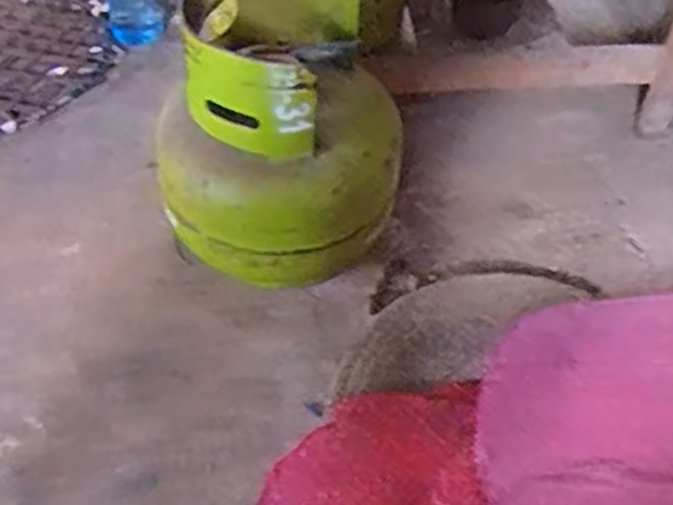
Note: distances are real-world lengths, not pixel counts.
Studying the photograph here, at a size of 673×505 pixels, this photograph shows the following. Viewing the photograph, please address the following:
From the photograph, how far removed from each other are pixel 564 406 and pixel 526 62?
1.474ft

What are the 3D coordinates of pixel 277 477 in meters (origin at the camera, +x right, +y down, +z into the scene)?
(-0.056, 0.212, 0.721)

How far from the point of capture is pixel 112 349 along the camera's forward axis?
80.6cm

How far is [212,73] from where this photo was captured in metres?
0.70

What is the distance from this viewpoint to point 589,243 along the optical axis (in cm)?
98.5

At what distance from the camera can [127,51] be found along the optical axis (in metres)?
1.17

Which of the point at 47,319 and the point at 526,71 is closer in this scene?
the point at 47,319

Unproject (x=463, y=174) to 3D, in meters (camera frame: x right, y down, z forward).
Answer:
(0.161, -0.099, 1.052)

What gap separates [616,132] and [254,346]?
59.3cm

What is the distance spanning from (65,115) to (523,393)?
712 millimetres

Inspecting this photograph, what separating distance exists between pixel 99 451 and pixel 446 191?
0.55 m

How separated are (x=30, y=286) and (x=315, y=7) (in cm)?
42.5

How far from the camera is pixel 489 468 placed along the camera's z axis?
2.399ft

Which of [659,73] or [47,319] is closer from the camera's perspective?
[47,319]

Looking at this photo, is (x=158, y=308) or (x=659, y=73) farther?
(x=659, y=73)

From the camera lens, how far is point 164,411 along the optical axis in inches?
30.08

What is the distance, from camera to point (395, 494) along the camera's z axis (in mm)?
708

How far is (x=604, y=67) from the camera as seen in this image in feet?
3.39

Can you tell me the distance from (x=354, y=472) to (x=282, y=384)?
12.7 centimetres

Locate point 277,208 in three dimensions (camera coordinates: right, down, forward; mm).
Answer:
(-59, -42, 764)

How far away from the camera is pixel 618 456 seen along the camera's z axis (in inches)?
29.46
